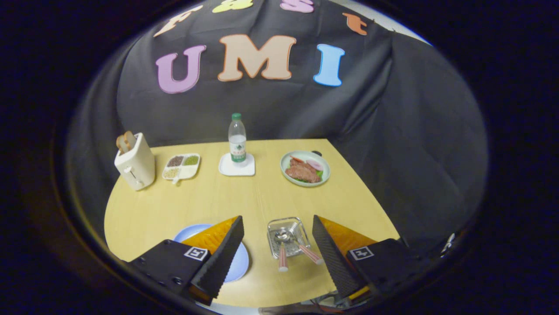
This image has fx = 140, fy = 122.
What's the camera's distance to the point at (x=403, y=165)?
It's 63.8 centimeters away.
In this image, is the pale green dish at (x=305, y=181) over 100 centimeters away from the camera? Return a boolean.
false
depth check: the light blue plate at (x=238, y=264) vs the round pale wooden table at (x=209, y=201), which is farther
Looks like the round pale wooden table.
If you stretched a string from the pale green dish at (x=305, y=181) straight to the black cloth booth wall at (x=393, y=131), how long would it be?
Somewhere around 71.5 centimeters.
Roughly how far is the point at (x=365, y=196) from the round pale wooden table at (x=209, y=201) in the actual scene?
Just about 56.2 centimeters.
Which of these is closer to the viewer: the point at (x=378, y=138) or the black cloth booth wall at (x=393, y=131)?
It's the black cloth booth wall at (x=393, y=131).
